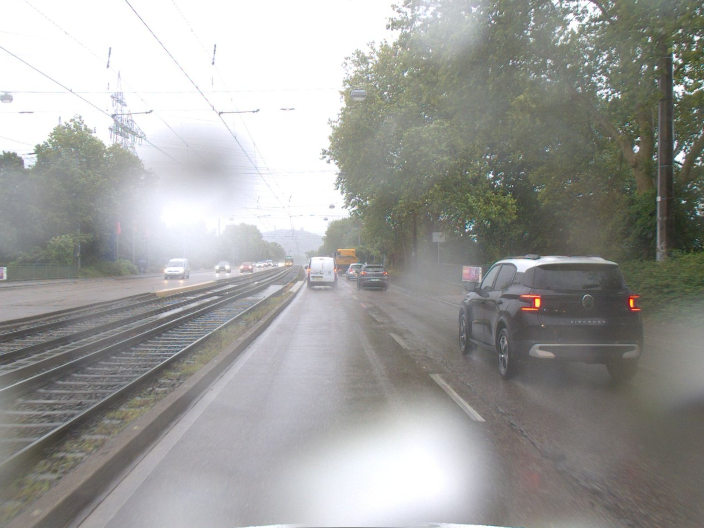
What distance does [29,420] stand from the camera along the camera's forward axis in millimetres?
8089

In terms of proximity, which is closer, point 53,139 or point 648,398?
point 648,398

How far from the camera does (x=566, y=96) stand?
1054 inches

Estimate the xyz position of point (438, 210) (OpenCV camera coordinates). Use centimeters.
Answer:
(728, -433, 6006)

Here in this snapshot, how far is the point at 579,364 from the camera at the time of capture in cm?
839

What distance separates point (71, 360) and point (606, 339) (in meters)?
9.03

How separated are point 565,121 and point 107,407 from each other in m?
23.1

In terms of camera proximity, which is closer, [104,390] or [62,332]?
[104,390]

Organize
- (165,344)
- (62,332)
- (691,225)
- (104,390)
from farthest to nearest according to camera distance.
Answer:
1. (691,225)
2. (62,332)
3. (165,344)
4. (104,390)

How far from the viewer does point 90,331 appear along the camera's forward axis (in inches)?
663

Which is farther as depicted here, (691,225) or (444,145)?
(444,145)

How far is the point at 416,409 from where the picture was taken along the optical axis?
292 inches

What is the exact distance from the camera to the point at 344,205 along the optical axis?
64.6m

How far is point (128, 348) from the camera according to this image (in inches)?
567

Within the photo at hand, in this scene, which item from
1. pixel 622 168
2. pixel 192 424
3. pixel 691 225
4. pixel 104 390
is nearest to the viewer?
pixel 192 424

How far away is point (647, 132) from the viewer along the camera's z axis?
18177 millimetres

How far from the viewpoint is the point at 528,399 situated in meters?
8.10

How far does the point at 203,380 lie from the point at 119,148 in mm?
69303

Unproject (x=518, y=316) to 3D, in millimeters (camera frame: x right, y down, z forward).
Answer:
(2024, 609, 8667)

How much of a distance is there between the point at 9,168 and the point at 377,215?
3483 cm

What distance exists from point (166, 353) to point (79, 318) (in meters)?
7.52

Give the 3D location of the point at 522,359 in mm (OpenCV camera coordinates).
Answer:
(2083, 1111, 8709)

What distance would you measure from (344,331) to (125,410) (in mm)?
7689
